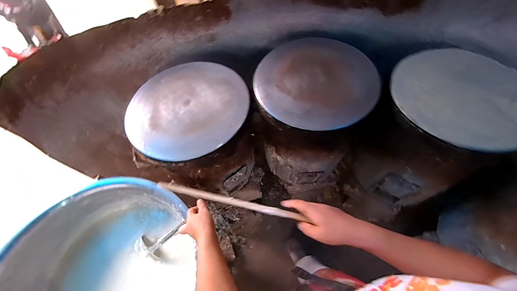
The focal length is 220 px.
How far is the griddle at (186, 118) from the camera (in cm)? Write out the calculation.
Edge pixels: (125, 111), (248, 111)
Actual size ≈ 38.0 cm
Apparent size = 248 - 125 = 123 px
Distance = focal length · actual size / apparent size = 220 · 38.0 / 123 = 68.0 cm
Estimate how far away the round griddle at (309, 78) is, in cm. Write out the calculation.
Edge pixels: (252, 84), (381, 84)
Actual size ≈ 39.7 cm
Apparent size = 381 - 252 = 129 px
Distance = focal length · actual size / apparent size = 220 · 39.7 / 129 = 67.7 cm
